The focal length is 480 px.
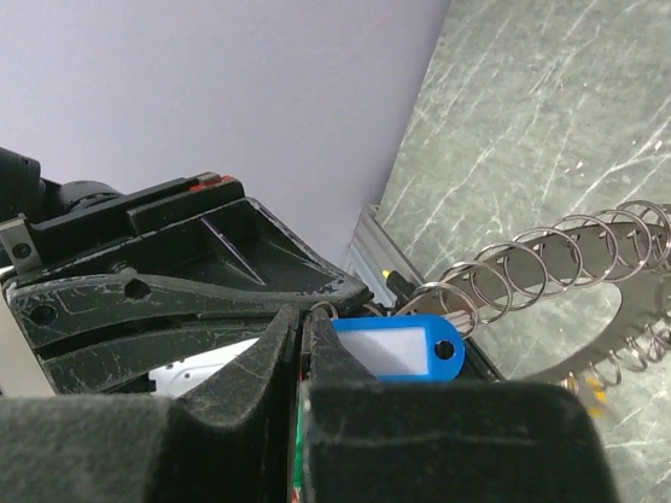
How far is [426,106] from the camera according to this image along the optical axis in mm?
655

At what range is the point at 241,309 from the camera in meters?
0.167

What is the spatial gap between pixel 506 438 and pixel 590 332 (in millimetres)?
413

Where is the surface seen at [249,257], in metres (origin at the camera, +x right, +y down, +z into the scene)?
(-0.035, 0.002, 0.192)

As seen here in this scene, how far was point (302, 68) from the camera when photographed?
25.37 inches

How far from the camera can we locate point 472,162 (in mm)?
556

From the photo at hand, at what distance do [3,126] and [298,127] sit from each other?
1.229 ft

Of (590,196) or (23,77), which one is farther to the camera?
(23,77)

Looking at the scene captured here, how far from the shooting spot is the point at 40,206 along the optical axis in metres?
0.233

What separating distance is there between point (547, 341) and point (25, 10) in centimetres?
64.9

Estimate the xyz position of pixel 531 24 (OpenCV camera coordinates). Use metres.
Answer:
(0.201, -0.233, 0.490)

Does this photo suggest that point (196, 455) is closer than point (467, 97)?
Yes

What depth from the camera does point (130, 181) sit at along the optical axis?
65.3cm

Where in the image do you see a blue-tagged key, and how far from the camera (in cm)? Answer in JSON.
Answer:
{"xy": [394, 346], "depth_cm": 15.6}

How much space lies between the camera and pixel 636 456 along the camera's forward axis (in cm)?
35.1

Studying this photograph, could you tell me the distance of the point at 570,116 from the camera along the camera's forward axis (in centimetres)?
43.5

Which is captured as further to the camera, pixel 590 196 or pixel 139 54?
pixel 139 54

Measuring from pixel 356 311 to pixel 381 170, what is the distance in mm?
623
